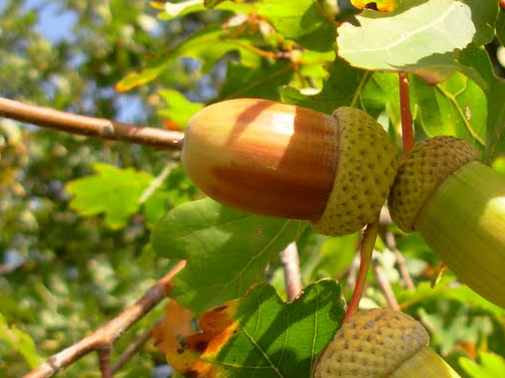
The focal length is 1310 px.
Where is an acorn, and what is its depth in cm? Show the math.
Position in the image: (292, 162)
Edge pixels: (182, 143), (390, 180)
Size in pixels = √((390 - 182)² + (180 - 143)²) = 211 px
Actual size ≈ 3.2 cm
Distance from the camera = focal length · actual size / size in pixels = 1310 · 3.2 / 211 = 19.9 cm
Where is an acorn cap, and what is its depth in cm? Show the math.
Position in the image: (357, 174)
Edge pixels: (343, 235), (370, 116)
Size in pixels = √((370 - 343)² + (235 - 116)²) = 122 px
Actual size ≈ 1.9 cm
Distance from the camera = focal length · actual size / size in pixels = 1310 · 1.9 / 122 = 20.4 cm
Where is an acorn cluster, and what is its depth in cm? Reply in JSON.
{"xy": [470, 242], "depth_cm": 19.2}
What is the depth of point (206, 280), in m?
0.24
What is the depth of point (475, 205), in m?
0.19
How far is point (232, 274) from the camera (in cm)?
23.9
